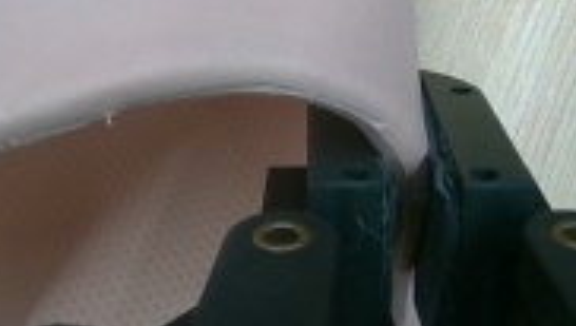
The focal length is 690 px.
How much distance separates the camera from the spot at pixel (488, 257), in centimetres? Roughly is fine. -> 8 cm
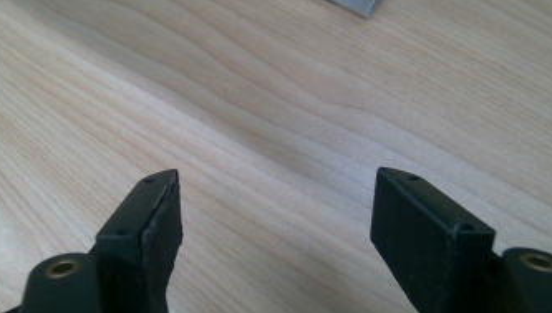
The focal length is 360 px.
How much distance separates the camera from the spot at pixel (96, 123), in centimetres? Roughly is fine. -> 15 cm
